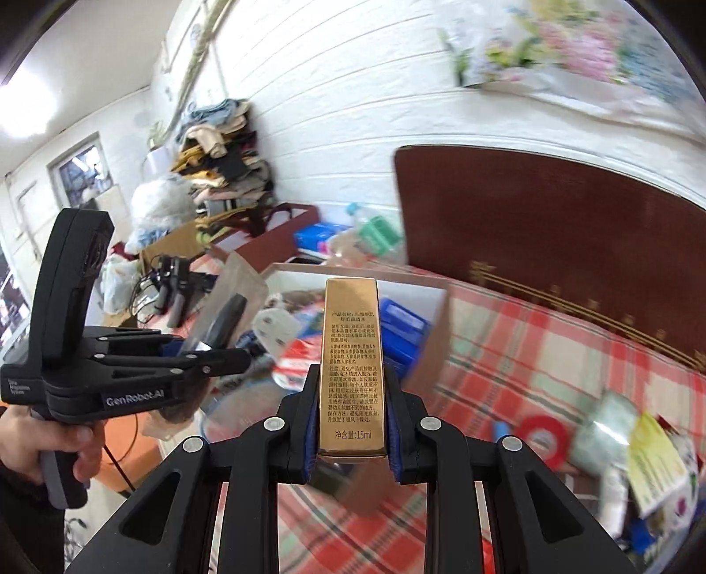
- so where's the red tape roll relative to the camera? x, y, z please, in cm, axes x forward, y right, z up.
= [21.3, 21.1, -14.5]
